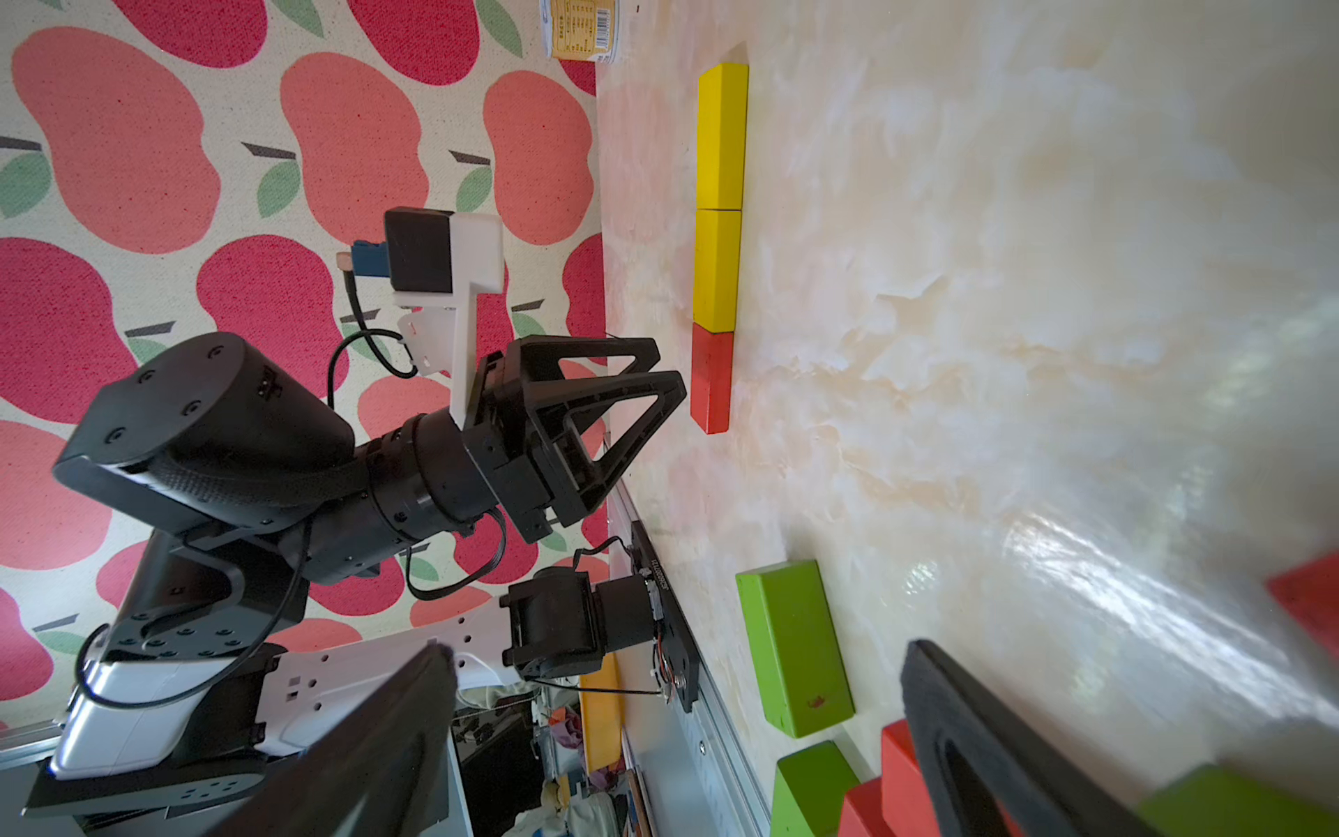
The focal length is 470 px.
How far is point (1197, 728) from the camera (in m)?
0.093
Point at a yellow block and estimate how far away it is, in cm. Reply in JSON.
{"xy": [722, 88], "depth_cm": 22.2}
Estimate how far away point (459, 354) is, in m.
0.206
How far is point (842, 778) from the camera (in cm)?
19.8
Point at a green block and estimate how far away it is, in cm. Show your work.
Position in the image: (788, 620)
Endpoints: (753, 659), (835, 638)
Size in pixels = √((835 - 753)² + (659 - 638)²) = 85 px
Actual size ≈ 3.7 cm
Distance from the camera = focal length × actual size / size in pixels = 470 × 3.7 / 85 = 20.5 cm
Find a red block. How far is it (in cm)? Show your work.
Position in the image: (713, 347)
Endpoints: (709, 434), (712, 333)
Size in pixels = √((712 - 709)² + (434 - 333)²) = 101 px
Actual size ≈ 5.7 cm
Distance from the camera = focal length × actual size / size in pixels = 470 × 5.7 / 101 = 26.5 cm
